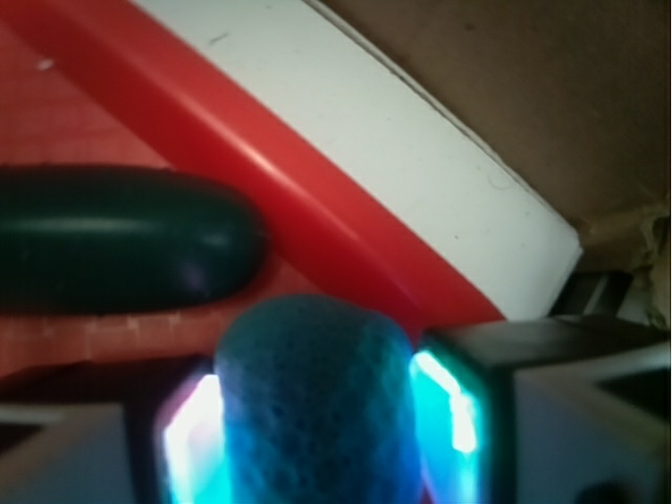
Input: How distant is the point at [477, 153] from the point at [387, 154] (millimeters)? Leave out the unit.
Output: 25
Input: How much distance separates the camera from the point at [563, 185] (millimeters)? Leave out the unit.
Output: 84
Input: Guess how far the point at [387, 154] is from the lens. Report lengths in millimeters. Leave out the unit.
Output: 85
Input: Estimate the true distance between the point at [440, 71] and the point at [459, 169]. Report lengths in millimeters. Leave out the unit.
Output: 24
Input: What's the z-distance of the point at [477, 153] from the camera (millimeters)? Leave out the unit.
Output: 90
